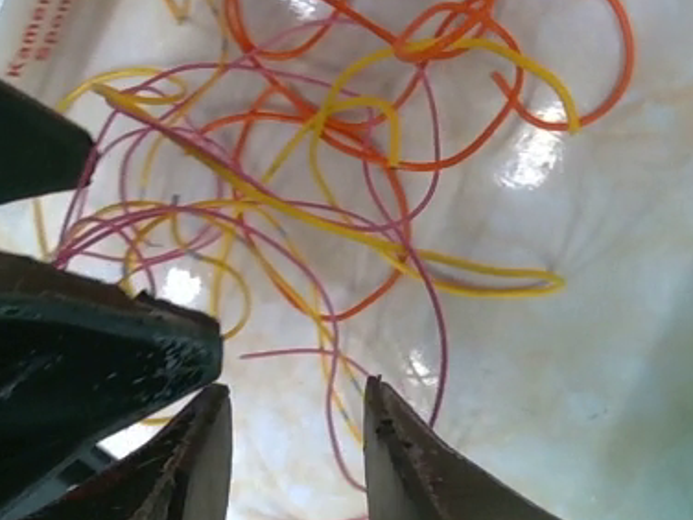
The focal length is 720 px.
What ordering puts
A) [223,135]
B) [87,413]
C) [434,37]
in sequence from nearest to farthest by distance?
[87,413]
[434,37]
[223,135]

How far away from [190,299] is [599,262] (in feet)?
0.393

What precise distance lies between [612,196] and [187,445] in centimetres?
12.4

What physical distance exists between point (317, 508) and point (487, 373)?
0.229ft

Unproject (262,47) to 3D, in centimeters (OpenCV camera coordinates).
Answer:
(-2.4, -5.9, 20.4)

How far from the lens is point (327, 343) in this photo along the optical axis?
0.691ft

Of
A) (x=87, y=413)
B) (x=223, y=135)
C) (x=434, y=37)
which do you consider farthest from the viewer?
(x=223, y=135)

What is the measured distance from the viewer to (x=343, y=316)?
0.680ft

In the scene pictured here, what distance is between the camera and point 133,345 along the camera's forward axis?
116mm

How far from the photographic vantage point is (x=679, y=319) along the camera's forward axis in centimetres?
17.8

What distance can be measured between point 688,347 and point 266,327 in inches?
4.50

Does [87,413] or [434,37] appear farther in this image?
[434,37]

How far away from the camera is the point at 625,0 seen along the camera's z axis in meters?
0.173

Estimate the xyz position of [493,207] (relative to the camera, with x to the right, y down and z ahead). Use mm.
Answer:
(38, -13, 190)

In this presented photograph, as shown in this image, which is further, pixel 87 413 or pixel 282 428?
pixel 282 428

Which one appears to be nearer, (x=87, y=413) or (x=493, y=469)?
(x=87, y=413)

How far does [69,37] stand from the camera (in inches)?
8.86

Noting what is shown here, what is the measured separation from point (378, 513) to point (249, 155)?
0.393ft

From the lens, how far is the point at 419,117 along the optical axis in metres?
0.193

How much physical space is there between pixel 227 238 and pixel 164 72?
5.2 centimetres

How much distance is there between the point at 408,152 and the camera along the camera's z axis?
0.640ft

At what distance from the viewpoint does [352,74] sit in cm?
19.7

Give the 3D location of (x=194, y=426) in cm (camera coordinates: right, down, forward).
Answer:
(-2.4, 2.7, 11.3)
